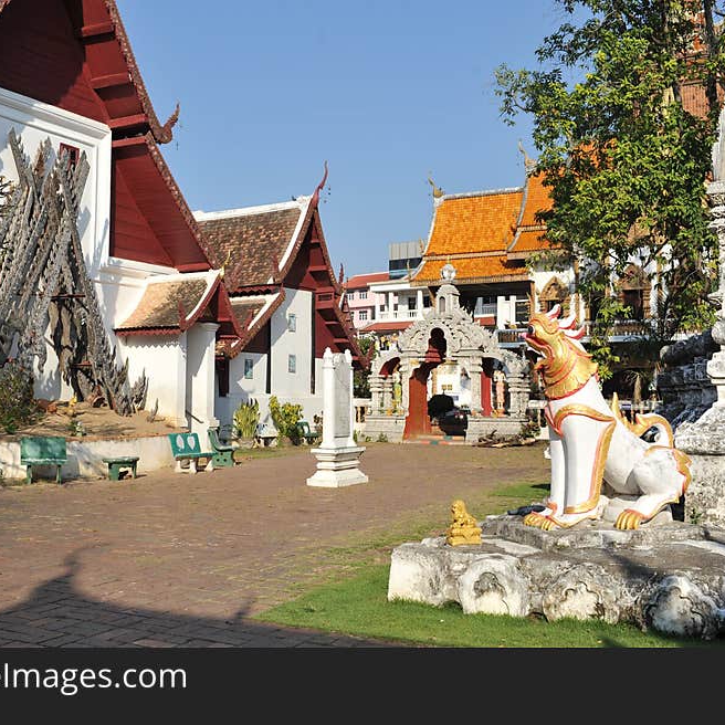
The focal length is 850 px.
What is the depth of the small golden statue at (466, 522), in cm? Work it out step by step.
Endpoints: (460, 499), (460, 545)
Actual size ≈ 33.7 cm
Size in the image = 545 - 499 = 46 px
Distance = focal length * actual size / size in the image = 850 * 33.7 / 46 = 622.7 cm
